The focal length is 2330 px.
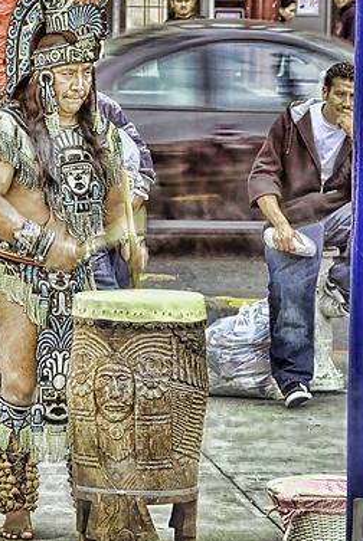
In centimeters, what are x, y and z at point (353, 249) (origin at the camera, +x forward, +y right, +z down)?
(682, 50, -6)

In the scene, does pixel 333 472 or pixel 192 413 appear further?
pixel 333 472

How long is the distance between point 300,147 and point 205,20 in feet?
16.9

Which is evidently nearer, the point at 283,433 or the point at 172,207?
the point at 283,433

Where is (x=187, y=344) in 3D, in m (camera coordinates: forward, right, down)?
(7.95, 0.02, 0.25)

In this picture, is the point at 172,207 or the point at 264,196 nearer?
the point at 264,196

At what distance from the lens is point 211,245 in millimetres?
15818

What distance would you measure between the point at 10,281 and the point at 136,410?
0.73 meters

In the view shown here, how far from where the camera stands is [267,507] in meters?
8.84

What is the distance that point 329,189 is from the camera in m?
11.1

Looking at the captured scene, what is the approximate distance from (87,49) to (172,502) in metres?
1.62

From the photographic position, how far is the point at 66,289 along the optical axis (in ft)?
27.1

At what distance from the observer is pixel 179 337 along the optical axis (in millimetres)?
7915

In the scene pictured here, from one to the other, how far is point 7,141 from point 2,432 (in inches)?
40.2

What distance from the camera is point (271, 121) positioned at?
623 inches

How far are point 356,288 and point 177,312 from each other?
123 cm

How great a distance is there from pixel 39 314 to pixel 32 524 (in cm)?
81

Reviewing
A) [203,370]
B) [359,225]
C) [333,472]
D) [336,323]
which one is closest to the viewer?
[359,225]

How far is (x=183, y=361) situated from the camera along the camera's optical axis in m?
7.93

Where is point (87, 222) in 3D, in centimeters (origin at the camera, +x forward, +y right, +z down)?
(822, -33, -17)

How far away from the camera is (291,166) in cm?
1111

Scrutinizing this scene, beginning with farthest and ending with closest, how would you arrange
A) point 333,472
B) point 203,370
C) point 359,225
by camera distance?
point 333,472, point 203,370, point 359,225

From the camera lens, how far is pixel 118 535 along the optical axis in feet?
25.9
